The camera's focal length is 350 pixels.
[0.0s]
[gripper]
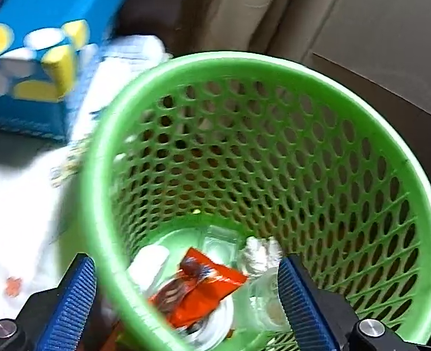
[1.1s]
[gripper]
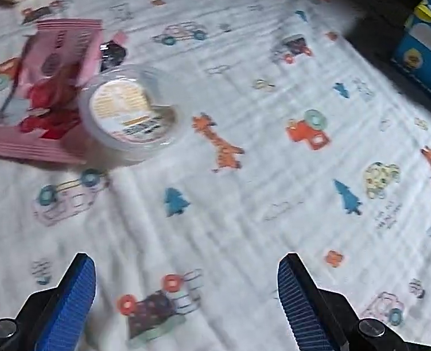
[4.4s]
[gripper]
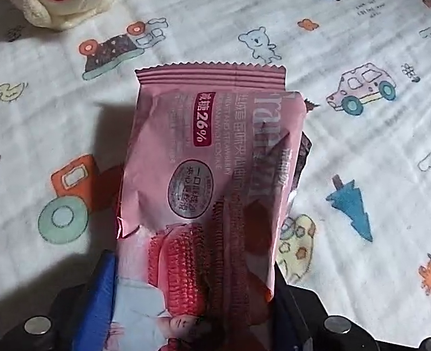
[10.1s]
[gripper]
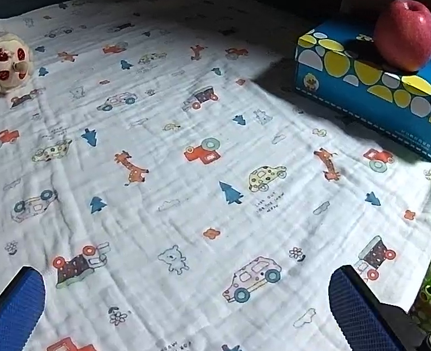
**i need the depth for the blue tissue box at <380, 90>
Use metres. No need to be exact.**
0.38 metres

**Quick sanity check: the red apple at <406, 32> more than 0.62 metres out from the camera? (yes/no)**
no

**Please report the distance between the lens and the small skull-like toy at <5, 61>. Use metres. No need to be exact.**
0.40 metres

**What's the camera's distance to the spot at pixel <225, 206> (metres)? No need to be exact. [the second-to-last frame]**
0.12 metres

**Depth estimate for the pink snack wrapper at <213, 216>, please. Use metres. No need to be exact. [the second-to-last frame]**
0.12 metres

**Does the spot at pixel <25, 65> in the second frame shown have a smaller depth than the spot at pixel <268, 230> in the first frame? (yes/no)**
yes

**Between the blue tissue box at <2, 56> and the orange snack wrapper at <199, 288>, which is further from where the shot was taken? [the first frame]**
the orange snack wrapper

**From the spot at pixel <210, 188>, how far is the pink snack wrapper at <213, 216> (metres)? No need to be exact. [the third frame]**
0.01 metres

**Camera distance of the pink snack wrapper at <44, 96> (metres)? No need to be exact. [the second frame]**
0.23 metres

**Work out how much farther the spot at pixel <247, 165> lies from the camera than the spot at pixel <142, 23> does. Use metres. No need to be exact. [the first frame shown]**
0.06 metres

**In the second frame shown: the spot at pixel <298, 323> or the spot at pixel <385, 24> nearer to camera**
the spot at pixel <298, 323>

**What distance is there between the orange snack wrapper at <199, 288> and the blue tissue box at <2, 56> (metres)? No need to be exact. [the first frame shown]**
0.25 metres

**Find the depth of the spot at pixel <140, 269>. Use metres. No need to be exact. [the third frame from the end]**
0.19 metres

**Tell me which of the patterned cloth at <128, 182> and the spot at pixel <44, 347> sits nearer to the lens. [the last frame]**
the spot at pixel <44, 347>

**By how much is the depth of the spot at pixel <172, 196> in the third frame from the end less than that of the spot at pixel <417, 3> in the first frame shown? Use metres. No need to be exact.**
0.22 metres

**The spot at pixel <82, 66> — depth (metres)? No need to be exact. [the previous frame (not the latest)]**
0.17 metres

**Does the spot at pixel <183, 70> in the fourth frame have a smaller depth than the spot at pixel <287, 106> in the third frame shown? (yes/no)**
no

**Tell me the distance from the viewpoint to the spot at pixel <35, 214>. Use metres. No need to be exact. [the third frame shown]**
0.13 metres

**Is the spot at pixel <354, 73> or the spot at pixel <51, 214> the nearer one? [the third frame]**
the spot at pixel <51, 214>

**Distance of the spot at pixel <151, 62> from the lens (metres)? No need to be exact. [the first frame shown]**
0.31 metres

